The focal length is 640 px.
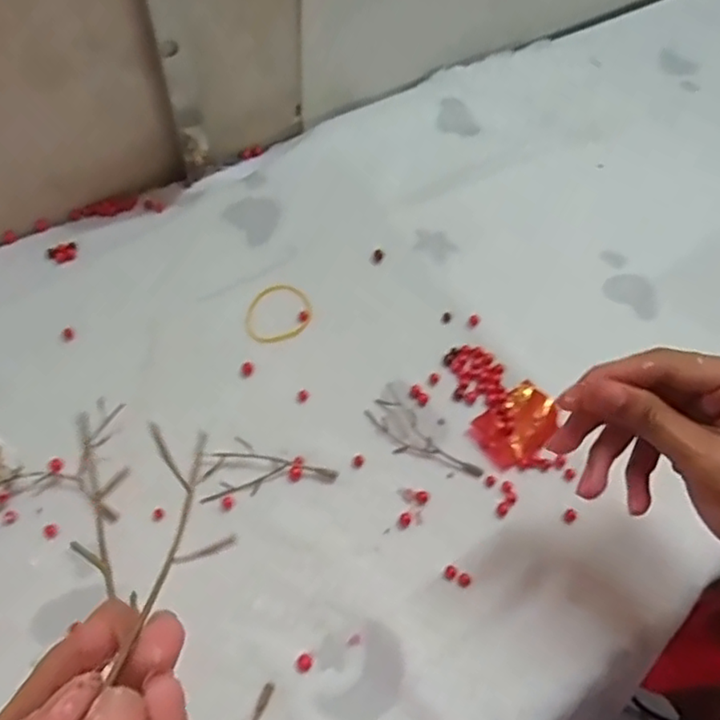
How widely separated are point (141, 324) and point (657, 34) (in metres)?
0.664

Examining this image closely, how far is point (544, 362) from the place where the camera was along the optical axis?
1.894ft

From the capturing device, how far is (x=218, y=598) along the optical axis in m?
0.352

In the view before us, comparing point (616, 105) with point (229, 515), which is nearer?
point (229, 515)

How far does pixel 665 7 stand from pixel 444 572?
75.1 cm

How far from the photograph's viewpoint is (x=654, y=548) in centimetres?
37.8

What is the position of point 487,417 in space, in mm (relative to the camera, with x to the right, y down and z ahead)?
(84, 38, 420)

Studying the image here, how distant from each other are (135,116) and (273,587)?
344 mm

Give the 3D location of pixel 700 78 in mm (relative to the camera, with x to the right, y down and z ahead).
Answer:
(369, -305, 690)

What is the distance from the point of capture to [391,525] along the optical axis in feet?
1.249

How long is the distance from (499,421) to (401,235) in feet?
0.572

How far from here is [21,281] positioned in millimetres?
474

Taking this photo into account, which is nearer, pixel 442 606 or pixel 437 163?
pixel 442 606

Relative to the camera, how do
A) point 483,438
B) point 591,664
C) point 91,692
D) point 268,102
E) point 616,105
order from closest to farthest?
point 91,692 → point 591,664 → point 483,438 → point 268,102 → point 616,105

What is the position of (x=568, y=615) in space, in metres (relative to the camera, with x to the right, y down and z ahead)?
(0.118, 0.145, 0.361)

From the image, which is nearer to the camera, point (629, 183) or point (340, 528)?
point (340, 528)

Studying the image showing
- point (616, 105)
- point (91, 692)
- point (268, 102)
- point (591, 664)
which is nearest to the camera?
point (91, 692)

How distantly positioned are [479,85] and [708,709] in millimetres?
783

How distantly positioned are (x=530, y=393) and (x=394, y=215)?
0.186 metres

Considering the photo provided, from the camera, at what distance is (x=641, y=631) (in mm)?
359

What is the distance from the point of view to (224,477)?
389mm

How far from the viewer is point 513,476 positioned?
40.0 cm

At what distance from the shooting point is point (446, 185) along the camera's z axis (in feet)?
1.811
